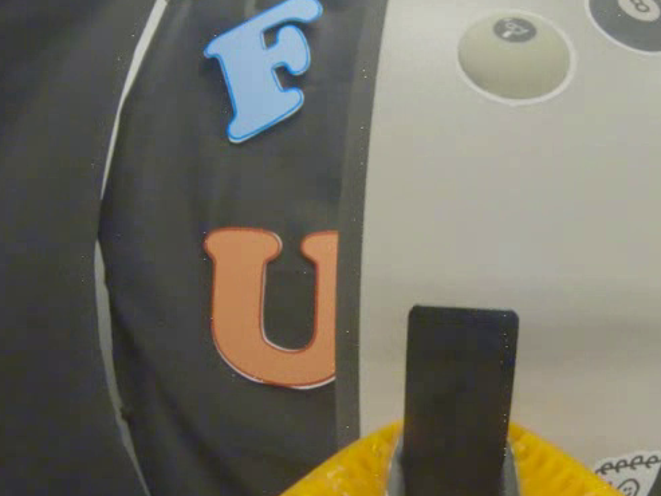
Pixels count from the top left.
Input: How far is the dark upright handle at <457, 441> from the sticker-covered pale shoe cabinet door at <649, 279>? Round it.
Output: Roughly 10 cm
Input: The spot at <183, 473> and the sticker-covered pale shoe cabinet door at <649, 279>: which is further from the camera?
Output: The spot at <183, 473>
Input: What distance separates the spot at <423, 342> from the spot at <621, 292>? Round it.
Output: Roughly 8 cm
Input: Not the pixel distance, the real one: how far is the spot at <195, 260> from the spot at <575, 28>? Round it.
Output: Roughly 89 cm
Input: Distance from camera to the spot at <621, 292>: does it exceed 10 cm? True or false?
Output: True
